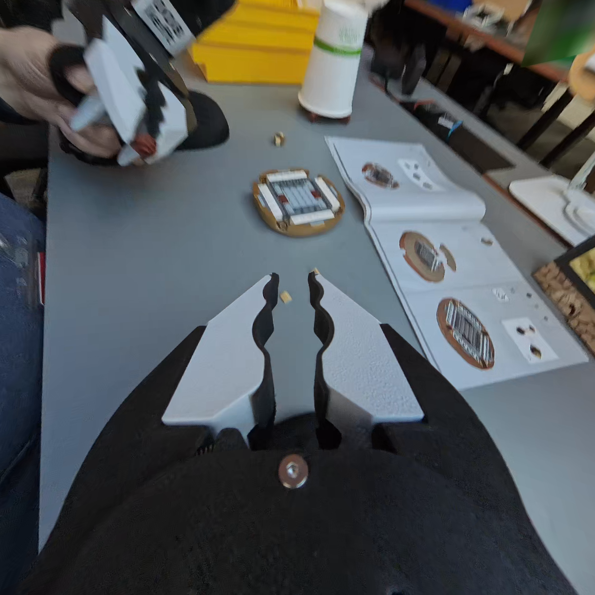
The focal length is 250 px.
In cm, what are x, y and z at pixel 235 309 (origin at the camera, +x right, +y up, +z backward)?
(-2.6, -0.5, -10.3)

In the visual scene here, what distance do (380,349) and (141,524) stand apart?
0.072m

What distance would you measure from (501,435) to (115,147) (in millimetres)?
404

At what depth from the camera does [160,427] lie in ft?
0.203

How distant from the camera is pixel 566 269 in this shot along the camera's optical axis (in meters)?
0.272

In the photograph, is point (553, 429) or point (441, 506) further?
point (553, 429)

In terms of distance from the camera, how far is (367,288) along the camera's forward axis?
0.250m

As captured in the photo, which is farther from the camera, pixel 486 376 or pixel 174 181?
pixel 174 181

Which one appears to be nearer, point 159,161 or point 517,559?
point 517,559

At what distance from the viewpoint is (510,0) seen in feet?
4.491

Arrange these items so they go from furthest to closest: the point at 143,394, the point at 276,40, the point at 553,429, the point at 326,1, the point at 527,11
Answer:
the point at 527,11
the point at 276,40
the point at 326,1
the point at 553,429
the point at 143,394

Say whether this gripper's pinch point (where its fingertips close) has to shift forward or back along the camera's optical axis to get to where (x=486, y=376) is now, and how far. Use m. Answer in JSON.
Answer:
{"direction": "forward", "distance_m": 0.068}

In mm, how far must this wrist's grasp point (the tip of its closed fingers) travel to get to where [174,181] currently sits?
221

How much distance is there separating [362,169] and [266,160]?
0.138 m

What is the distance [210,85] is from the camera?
418 millimetres

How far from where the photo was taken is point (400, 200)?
1.034 ft

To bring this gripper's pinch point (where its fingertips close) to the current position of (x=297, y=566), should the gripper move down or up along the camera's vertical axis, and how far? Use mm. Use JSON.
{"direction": "down", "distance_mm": 55}

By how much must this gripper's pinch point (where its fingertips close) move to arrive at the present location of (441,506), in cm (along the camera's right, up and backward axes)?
(2.8, -5.1, 10.8)

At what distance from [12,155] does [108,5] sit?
26.5 cm

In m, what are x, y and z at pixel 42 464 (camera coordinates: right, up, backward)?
(-0.145, -0.095, -0.142)

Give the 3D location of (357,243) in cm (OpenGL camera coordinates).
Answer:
(6.8, 6.1, -28.1)

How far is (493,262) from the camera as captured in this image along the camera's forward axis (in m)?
0.304

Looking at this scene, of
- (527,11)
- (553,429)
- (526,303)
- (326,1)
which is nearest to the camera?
(553,429)

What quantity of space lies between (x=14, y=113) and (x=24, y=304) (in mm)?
186

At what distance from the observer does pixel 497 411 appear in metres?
0.206

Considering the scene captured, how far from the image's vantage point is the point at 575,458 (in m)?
0.196

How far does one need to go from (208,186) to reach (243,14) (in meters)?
0.290
